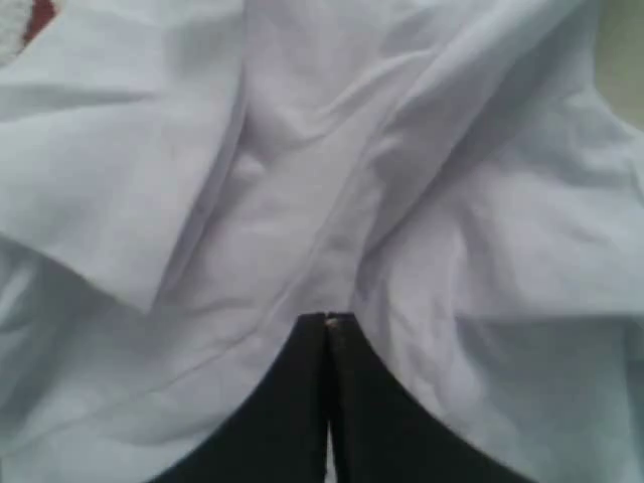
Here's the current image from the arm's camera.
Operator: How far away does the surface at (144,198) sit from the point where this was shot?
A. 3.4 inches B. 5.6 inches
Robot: B.
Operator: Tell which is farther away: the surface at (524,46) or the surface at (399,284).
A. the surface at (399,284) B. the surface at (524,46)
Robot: A.
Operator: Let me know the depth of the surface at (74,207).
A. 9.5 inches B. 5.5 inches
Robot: B.
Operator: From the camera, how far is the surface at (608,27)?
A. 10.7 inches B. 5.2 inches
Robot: B.
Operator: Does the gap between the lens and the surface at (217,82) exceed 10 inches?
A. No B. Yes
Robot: A.
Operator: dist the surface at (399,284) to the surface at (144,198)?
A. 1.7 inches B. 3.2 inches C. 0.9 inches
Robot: B.
